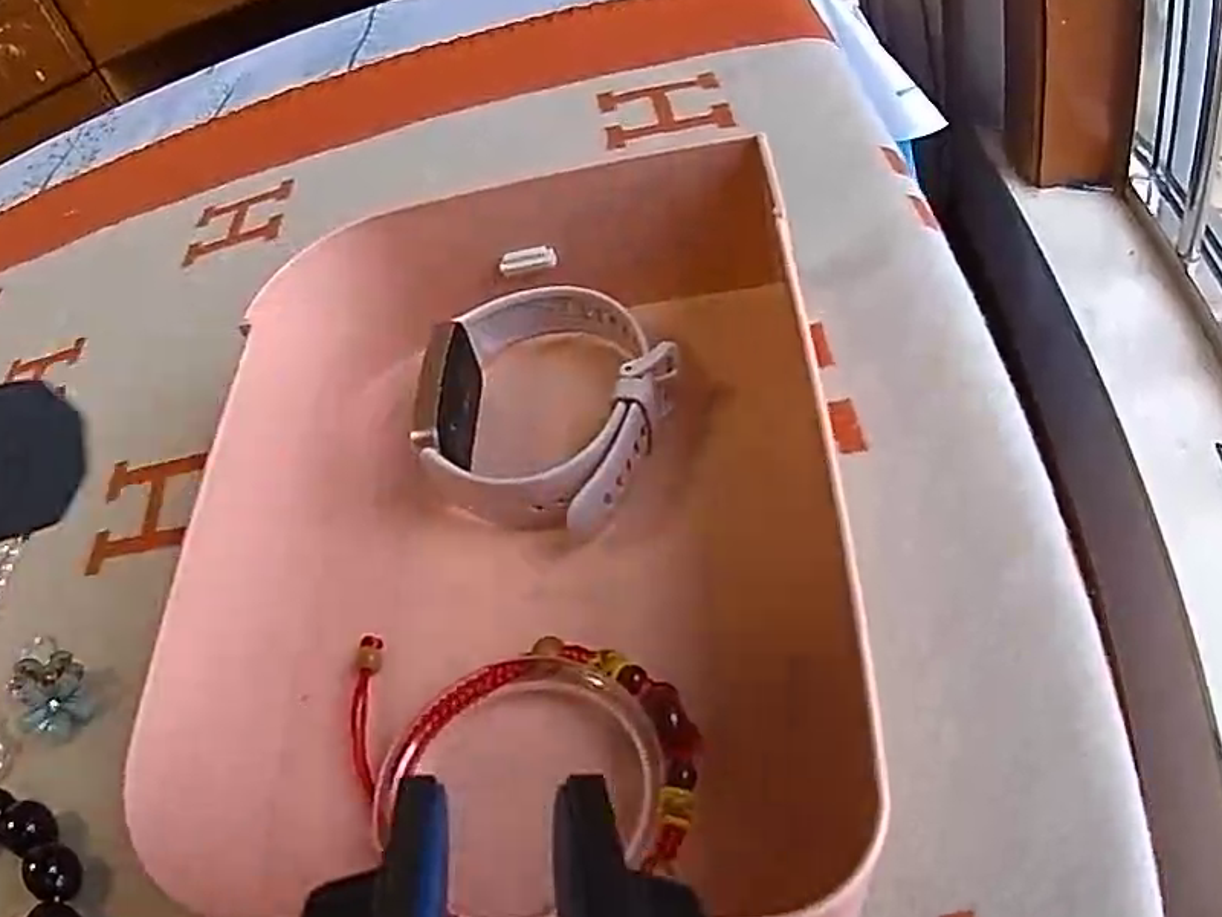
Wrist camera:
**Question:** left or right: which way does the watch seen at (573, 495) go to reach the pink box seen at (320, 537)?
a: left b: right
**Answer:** a

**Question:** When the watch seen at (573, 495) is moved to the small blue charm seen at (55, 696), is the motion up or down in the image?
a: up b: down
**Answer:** b

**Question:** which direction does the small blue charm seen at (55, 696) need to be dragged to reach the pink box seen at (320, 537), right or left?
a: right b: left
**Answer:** a

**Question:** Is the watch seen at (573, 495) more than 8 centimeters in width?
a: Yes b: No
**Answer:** b

